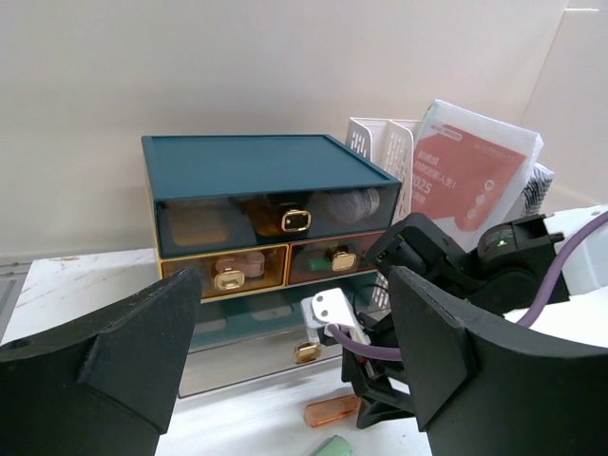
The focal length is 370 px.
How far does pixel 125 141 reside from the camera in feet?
2.086

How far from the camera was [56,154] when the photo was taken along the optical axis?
0.609m

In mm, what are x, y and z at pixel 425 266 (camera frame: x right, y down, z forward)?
(112, 31, 352)

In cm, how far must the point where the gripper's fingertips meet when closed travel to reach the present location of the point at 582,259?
26.3

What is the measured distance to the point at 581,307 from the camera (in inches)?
27.65

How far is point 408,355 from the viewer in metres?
0.122

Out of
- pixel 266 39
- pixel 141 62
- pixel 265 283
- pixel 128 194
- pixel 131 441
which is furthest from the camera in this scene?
pixel 128 194

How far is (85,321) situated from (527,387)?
94 millimetres

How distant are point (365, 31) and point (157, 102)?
15.59 inches

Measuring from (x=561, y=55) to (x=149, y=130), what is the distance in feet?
2.941

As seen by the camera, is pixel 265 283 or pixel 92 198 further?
pixel 92 198

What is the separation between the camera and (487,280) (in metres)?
0.324

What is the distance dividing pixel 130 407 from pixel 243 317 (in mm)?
497

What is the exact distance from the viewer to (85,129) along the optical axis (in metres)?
0.606

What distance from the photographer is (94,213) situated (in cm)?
67.9

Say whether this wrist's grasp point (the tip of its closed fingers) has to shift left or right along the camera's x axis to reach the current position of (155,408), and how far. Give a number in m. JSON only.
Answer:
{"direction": "left", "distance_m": 0.038}

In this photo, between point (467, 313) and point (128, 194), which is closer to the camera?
point (467, 313)

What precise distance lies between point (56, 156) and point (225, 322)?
0.396 meters

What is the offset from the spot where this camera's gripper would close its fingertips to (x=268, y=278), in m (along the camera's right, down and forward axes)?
(-0.046, 0.045, 0.355)

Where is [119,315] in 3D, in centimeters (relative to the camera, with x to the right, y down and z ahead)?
(-4.7, 2.1, 9.3)

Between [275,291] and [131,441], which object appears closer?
[131,441]

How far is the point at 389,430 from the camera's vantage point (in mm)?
444

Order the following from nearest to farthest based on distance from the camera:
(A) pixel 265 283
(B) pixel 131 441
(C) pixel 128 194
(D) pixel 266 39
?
1. (B) pixel 131 441
2. (A) pixel 265 283
3. (D) pixel 266 39
4. (C) pixel 128 194

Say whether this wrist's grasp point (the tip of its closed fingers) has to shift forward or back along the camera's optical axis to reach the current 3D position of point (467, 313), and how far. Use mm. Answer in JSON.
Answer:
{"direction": "back", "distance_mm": 57}

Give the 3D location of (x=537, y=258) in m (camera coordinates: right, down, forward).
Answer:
(0.190, 0.021, 0.304)

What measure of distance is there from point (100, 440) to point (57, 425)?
1.6cm

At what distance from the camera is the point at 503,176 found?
56.1 cm
